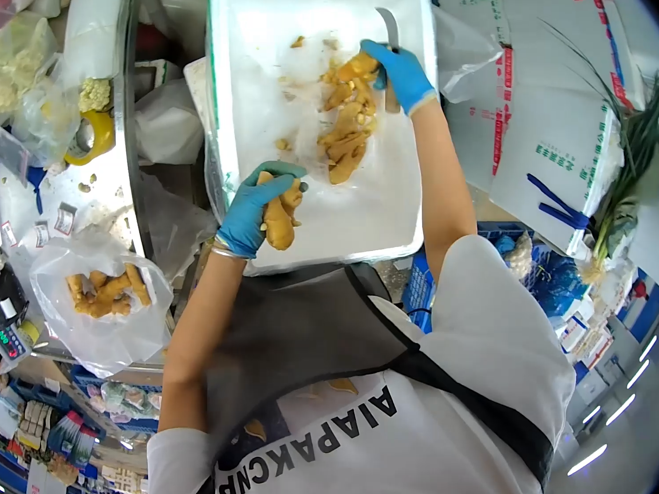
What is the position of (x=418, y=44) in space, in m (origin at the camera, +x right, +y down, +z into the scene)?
(0.162, -0.341, 0.353)

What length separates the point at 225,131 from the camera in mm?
343

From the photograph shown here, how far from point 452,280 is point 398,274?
1.59 m

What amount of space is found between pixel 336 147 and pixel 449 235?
0.31m

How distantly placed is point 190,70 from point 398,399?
66.7cm

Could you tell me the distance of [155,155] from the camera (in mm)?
523

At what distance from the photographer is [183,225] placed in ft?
2.56

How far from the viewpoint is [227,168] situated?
1.221 ft

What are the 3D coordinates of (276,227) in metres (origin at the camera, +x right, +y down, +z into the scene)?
(-0.073, -0.027, 0.370)

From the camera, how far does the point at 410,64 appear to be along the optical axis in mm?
321

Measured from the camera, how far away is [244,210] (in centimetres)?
33.5

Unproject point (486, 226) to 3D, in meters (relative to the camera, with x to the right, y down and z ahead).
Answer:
(1.121, -0.145, 1.706)

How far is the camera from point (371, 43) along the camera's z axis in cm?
32.0

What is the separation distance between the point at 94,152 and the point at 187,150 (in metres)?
0.32

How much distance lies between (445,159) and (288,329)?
0.30 metres

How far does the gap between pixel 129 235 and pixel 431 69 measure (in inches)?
25.69

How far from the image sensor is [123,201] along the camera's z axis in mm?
423

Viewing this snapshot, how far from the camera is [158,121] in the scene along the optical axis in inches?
17.98
